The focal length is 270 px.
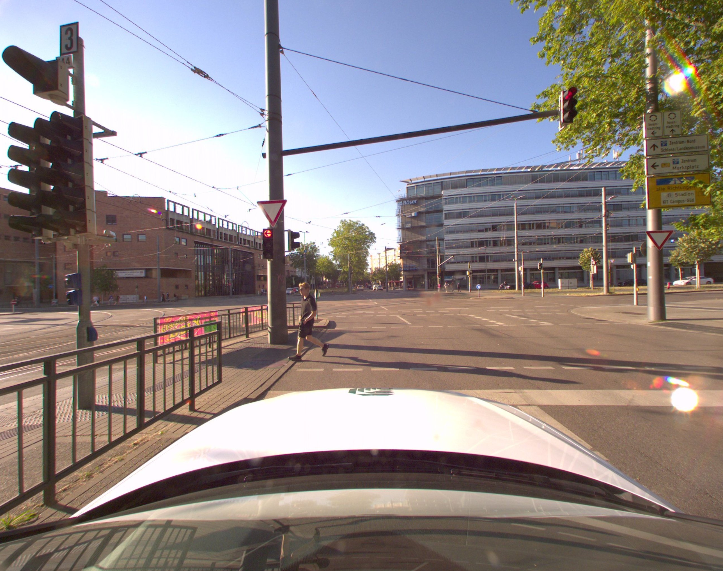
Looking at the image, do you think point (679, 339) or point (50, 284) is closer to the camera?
point (679, 339)

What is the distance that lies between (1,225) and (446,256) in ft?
276

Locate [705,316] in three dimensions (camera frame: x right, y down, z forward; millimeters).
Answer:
(13163, 1157, 10109)

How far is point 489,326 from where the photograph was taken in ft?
32.6

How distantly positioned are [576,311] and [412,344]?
1226 centimetres

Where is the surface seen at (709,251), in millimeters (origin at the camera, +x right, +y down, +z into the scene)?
(32939, -3207, 24988)

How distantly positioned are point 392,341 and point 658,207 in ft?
36.9

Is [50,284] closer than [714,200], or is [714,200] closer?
[714,200]

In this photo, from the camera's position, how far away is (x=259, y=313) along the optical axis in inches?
368

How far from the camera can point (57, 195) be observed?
3.13 m

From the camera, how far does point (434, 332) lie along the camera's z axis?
28.5 ft

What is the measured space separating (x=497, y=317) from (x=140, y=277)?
64.1 meters

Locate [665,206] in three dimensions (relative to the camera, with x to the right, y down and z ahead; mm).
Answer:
(11239, -2875, 9768)

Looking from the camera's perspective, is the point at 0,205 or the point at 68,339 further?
the point at 0,205

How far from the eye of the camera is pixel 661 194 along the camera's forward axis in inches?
385

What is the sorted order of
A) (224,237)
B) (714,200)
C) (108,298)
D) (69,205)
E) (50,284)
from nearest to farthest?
(69,205), (714,200), (108,298), (50,284), (224,237)

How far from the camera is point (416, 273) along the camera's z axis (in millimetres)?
63182

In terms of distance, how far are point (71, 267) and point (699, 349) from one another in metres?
82.6

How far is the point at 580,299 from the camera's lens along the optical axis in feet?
68.1

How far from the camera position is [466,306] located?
1771 cm

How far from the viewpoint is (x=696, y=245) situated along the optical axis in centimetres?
2524

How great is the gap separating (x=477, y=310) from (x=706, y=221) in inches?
366

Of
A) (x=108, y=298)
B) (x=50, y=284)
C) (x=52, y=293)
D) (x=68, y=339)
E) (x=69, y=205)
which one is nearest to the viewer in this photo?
(x=69, y=205)
